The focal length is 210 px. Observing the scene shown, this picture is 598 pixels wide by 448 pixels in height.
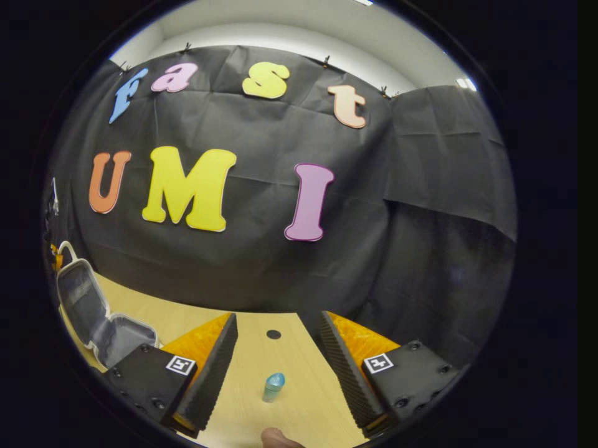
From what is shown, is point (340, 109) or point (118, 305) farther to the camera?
point (340, 109)

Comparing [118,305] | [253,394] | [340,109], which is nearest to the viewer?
[253,394]

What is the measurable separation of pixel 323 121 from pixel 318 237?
1.801 ft

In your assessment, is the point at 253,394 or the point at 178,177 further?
the point at 178,177

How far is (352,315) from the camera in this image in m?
0.950

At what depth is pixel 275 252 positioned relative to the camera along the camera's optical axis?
74.4cm

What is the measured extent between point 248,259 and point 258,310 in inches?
10.66

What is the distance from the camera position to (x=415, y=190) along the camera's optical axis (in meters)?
0.814

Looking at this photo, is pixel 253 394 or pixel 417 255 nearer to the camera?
pixel 253 394

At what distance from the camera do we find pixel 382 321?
0.851 meters

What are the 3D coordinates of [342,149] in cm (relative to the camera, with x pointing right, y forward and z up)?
(18.4, 78.3, 35.1)

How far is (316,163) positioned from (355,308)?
80.5 centimetres

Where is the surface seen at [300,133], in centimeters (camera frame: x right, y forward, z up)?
(1.6, 73.1, 40.2)

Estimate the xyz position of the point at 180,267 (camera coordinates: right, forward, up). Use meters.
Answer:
(-0.435, 0.653, -0.178)

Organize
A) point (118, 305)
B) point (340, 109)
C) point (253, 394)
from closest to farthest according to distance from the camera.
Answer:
point (253, 394)
point (118, 305)
point (340, 109)

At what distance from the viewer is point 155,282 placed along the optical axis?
0.634 m

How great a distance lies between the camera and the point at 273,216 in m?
0.707

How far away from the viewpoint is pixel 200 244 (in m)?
0.660

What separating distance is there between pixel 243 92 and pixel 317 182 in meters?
0.513

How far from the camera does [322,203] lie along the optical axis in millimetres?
775

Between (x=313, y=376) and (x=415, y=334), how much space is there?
0.545 m

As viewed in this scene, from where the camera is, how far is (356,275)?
2.945 ft

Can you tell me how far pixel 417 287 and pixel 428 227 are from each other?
11.69 inches
